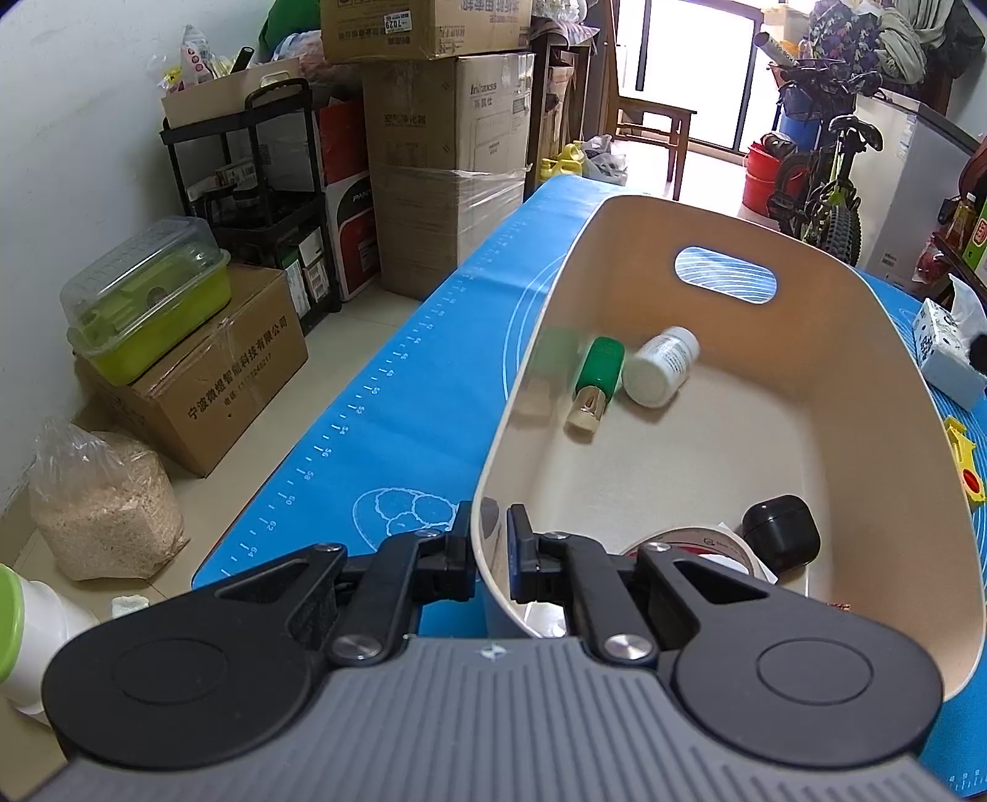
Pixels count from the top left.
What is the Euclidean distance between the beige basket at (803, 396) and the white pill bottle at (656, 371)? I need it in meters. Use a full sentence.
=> A straight line from the beige basket at (803, 396) to the white pill bottle at (656, 371) would be 0.132 m long.
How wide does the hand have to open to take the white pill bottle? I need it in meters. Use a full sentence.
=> The span of the white pill bottle from edge to edge is 0.037 m.
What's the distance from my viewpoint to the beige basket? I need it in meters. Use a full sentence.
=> Seen from the camera, the beige basket lies at a depth of 0.294 m.
